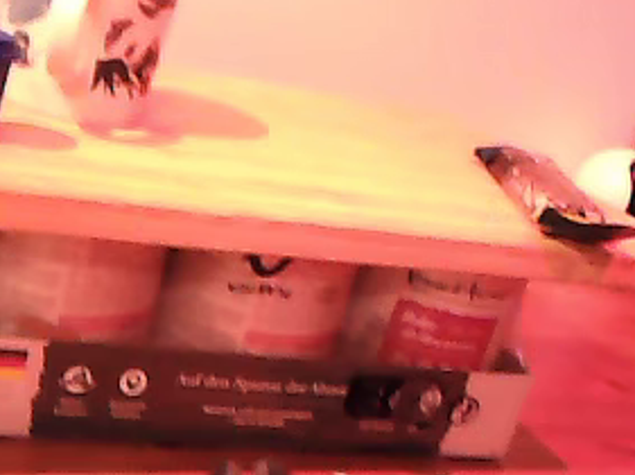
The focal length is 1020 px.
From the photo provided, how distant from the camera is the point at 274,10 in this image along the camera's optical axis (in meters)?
0.836

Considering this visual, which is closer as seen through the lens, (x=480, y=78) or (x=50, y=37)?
(x=50, y=37)

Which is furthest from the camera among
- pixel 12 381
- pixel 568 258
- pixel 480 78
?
pixel 480 78

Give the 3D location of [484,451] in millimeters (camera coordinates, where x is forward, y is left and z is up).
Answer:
(577, -93, -120)

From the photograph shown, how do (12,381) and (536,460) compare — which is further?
(536,460)

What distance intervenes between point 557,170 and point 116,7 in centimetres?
27.7

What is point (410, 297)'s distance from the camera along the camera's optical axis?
1.744ft

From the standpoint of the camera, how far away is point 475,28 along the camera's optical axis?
3.059 feet

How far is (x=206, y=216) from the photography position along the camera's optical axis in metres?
0.410

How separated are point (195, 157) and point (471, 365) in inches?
7.47

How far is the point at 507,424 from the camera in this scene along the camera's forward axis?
57.5 cm

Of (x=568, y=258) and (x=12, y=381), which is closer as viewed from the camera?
(x=12, y=381)

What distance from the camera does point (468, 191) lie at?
0.554 metres

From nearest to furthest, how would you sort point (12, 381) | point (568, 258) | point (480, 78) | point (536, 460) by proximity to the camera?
point (12, 381), point (568, 258), point (536, 460), point (480, 78)

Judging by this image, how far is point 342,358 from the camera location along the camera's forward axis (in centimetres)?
52.3

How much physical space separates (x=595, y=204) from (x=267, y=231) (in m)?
0.202

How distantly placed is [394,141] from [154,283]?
0.214 metres

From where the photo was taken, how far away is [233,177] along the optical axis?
465 millimetres

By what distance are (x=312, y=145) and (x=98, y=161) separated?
0.163 m

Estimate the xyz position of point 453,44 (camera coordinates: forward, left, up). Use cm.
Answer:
(92.7, -11.8, 17.1)

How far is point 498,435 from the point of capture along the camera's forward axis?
0.576 m

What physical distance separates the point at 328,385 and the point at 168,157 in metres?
0.146

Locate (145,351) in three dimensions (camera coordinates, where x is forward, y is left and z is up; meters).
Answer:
(0.474, 0.081, -0.054)
